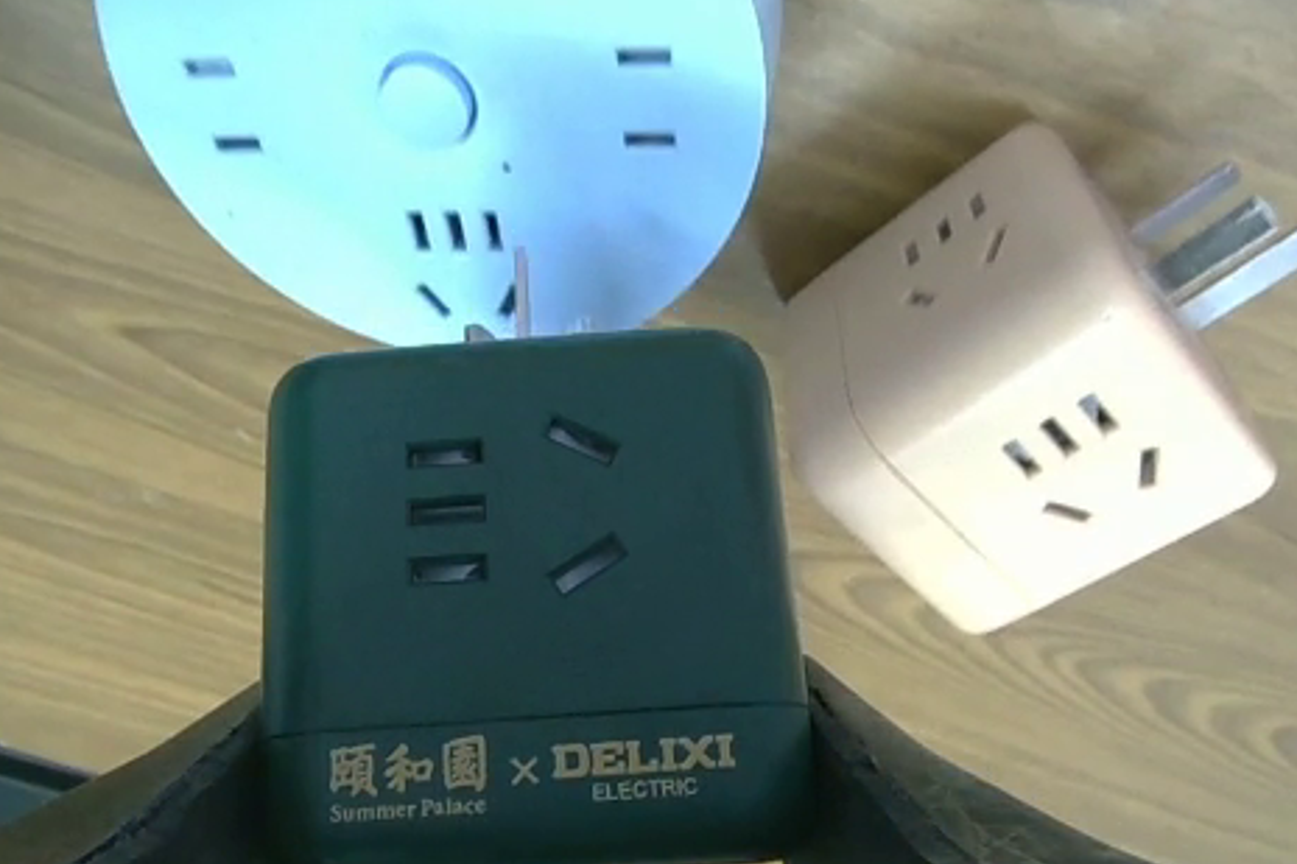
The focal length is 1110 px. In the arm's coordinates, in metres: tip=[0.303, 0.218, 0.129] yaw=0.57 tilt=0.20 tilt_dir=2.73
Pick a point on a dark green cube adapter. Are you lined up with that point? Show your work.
Dark green cube adapter: pixel (532, 655)
Spot straight below the gripper: (618, 315)
Offset right in the image ~ 0.002 m
Offset up in the image ~ 0.032 m (measured in the arm's xy plane; from this camera angle, the point appears below the landing spot)
Image right, in the arm's axes = (cos(yaw), sin(yaw)) = (cos(0.57), sin(0.57)) = (0.842, 0.540)
Image up, in the arm's axes = (-sin(yaw), cos(yaw)) = (-0.540, 0.842)
Move = offset right * image right + offset up * image up = 0.002 * (0.842, 0.540) + 0.032 * (-0.540, 0.842) = (-0.016, 0.028) m
Goal = tip + move = (0.303, 0.218) + (-0.016, 0.028) = (0.287, 0.246) m
Length of the move = sqrt((-0.016)**2 + 0.028**2) = 0.032 m
Lined up (within 0.02 m)? 0.032 >= 0.02, so no
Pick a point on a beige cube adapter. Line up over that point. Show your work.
Beige cube adapter: pixel (1016, 418)
Spot straight below the gripper: (618, 315)
Offset right in the image ~ 0.065 m
Offset up in the image ~ 0.018 m (measured in the arm's xy plane; from this camera angle, the point appears below the landing spot)
Image right, in the arm's axes = (cos(yaw), sin(yaw)) = (cos(0.57), sin(0.57)) = (0.842, 0.540)
Image up, in the arm's axes = (-sin(yaw), cos(yaw)) = (-0.540, 0.842)
Move = offset right * image right + offset up * image up = 0.065 * (0.842, 0.540) + 0.018 * (-0.540, 0.842) = (0.045, 0.050) m
Goal = tip + move = (0.303, 0.218) + (0.045, 0.050) = (0.348, 0.268) m
Length of the move = sqrt(0.045**2 + 0.050**2) = 0.067 m
Already lined up (within 0.02 m)? 0.067 >= 0.02, so no
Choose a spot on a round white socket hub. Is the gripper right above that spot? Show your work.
Round white socket hub: pixel (401, 71)
Spot straight below the gripper: (618, 315)
Offset right in the image ~ -0.028 m
Offset up in the image ~ 0.061 m
Image right, in the arm's axes = (cos(yaw), sin(yaw)) = (cos(0.57), sin(0.57)) = (0.842, 0.540)
Image up, in the arm's axes = (-sin(yaw), cos(yaw)) = (-0.540, 0.842)
Move = offset right * image right + offset up * image up = -0.028 * (0.842, 0.540) + 0.061 * (-0.540, 0.842) = (-0.057, 0.036) m
Goal = tip + move = (0.303, 0.218) + (-0.057, 0.036) = (0.246, 0.254) m
Length of the move = sqrt((-0.057)**2 + 0.036**2) = 0.067 m
Lined up (within 0.02 m)? 0.067 >= 0.02, so no
